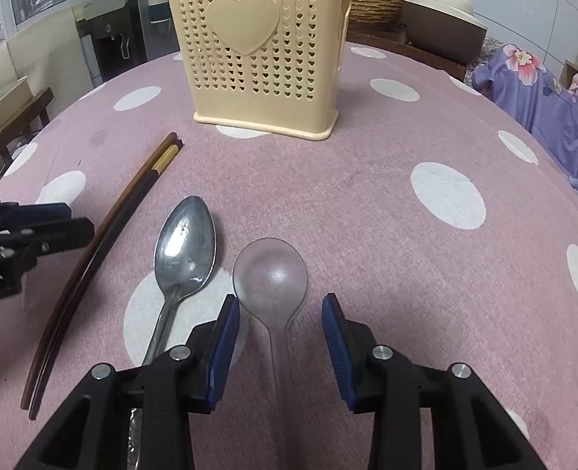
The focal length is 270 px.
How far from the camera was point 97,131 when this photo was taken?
0.800ft

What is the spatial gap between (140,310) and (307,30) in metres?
0.199

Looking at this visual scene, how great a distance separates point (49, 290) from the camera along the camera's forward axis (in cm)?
12.6

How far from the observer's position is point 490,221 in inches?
6.58

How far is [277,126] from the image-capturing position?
0.219 m

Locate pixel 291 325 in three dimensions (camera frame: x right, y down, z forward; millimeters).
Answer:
(1, 43, 125)

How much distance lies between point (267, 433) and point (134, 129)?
289 millimetres

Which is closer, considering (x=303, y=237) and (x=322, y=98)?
(x=303, y=237)

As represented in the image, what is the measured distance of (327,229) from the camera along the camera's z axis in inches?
6.29

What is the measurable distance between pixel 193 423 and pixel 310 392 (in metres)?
0.054

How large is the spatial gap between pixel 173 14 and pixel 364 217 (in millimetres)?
218

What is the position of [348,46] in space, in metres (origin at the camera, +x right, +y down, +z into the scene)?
(0.121, -0.372, 0.434)

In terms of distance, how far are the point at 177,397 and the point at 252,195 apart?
13.6 centimetres

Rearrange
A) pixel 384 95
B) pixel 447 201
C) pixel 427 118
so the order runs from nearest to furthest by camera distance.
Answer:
pixel 447 201, pixel 427 118, pixel 384 95

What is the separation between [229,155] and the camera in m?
0.203

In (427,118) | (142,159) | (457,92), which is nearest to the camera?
(142,159)

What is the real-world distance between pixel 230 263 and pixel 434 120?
0.873 feet

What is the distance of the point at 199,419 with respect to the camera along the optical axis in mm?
95

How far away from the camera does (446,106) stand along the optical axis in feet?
0.934

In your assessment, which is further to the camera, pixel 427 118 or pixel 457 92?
pixel 457 92

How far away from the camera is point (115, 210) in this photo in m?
0.160

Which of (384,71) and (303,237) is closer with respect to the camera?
(303,237)

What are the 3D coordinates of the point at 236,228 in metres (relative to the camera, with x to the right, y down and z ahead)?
(-0.031, -0.004, 0.160)
